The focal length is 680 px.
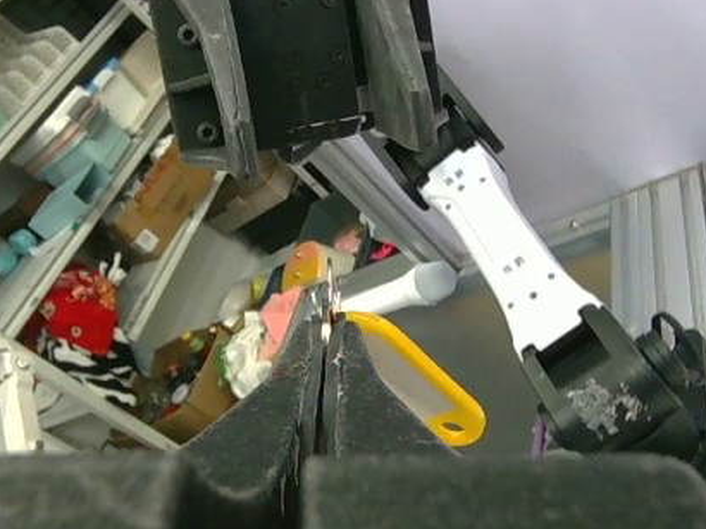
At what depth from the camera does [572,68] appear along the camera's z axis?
597mm

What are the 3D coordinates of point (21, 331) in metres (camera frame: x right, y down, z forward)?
(-0.938, 0.189, 1.919)

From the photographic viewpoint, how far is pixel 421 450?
0.081 m

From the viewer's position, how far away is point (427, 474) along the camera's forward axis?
0.033 meters

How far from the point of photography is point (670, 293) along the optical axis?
1.906 feet

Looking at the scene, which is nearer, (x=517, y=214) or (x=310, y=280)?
(x=517, y=214)

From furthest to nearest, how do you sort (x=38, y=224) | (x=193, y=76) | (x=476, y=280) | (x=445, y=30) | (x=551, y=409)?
(x=38, y=224) > (x=476, y=280) > (x=445, y=30) > (x=551, y=409) > (x=193, y=76)

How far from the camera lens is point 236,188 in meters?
2.783

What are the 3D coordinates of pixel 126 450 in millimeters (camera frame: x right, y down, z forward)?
(-710, 583, 2137)

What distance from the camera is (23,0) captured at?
95.66 inches

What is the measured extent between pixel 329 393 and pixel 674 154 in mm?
636

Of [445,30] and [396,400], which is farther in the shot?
[445,30]

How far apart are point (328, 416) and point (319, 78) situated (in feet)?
0.450

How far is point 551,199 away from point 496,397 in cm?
22.9

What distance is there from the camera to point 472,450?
0.616 meters

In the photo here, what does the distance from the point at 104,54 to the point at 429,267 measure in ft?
6.928

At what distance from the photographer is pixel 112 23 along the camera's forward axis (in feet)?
8.053

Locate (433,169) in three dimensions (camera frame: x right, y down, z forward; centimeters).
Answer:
(6.6, -7.9, 55.8)

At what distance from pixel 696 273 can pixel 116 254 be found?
1.971 m

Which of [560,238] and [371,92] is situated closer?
[371,92]

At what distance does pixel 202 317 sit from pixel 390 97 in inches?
100.13

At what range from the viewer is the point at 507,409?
2.042 ft

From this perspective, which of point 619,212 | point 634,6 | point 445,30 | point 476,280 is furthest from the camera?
point 476,280
